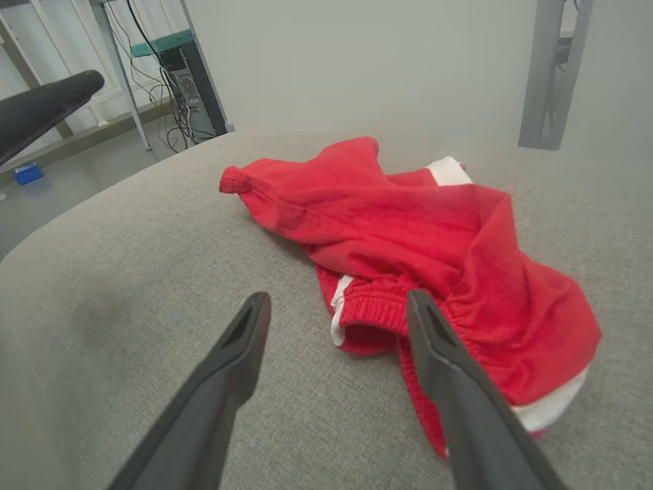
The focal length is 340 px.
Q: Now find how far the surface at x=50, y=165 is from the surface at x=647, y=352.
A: 261.7 cm
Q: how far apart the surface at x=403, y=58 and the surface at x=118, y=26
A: 167.0 cm
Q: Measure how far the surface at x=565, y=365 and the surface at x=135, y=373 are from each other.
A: 25.0 cm
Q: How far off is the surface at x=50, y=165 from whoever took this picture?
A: 200.2 cm
